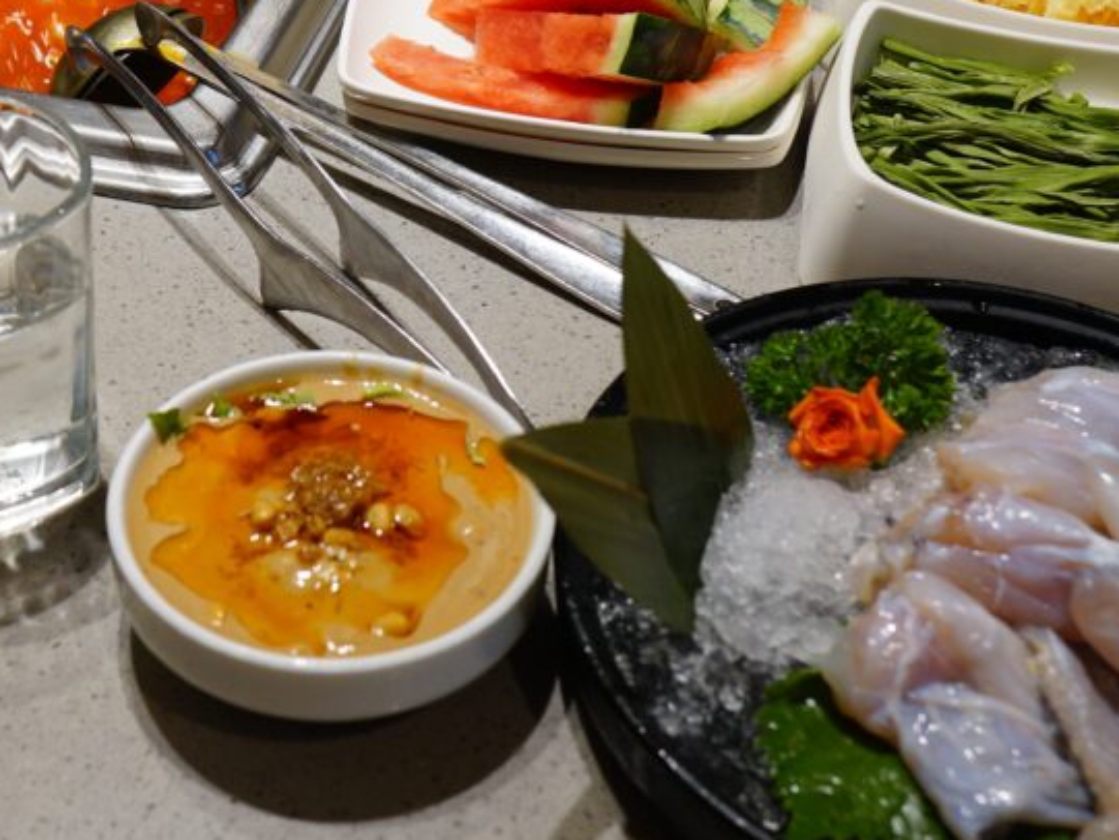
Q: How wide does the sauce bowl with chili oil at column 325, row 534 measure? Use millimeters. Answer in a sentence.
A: Edge to edge, the sauce bowl with chili oil at column 325, row 534 spans 107 millimetres.
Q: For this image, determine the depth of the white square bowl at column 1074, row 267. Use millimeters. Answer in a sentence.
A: Seen from the camera, the white square bowl at column 1074, row 267 lies at a depth of 606 millimetres.
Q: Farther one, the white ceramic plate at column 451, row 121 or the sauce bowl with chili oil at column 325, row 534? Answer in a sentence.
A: Of the white ceramic plate at column 451, row 121 and the sauce bowl with chili oil at column 325, row 534, the one farther from the camera is the white ceramic plate.
